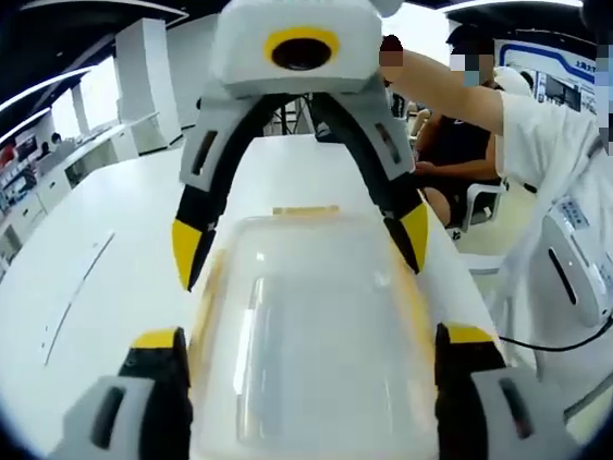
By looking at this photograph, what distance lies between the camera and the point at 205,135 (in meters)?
0.114

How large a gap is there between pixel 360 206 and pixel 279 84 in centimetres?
27.4

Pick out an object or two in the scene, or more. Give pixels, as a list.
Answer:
- clear plastic storage box (314,387)
- white table (85,278)

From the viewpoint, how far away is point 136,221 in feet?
1.151

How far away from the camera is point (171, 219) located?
349 millimetres

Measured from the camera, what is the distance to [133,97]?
2.587m

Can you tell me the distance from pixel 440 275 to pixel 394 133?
0.188m

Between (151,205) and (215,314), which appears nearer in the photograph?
(215,314)

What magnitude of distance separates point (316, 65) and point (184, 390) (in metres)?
0.142

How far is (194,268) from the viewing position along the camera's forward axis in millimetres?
134

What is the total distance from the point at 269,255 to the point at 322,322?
0.109 m

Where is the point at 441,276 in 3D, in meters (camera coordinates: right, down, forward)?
(0.158, 0.055, 0.232)

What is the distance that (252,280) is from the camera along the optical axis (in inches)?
9.77

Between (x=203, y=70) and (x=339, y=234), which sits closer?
(x=339, y=234)

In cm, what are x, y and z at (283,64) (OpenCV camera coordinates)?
(-0.9, -6.6, 7.5)

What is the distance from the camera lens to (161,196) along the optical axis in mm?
415

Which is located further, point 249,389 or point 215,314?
point 215,314

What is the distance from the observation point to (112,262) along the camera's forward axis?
271 millimetres
